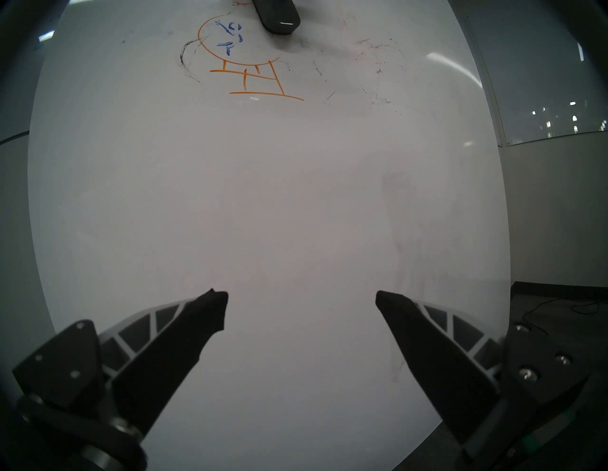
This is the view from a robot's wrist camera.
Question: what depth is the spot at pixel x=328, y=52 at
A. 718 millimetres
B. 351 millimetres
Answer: B

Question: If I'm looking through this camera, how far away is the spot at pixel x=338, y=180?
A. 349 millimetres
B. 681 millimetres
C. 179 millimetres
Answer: A

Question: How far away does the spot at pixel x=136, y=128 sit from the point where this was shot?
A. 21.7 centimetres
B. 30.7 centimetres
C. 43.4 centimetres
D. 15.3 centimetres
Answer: A

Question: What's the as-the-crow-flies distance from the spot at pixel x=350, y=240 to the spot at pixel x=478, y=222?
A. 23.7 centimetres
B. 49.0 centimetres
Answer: B

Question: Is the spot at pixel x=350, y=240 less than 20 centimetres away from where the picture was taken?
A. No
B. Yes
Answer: A

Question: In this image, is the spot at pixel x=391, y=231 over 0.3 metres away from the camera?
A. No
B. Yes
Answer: B

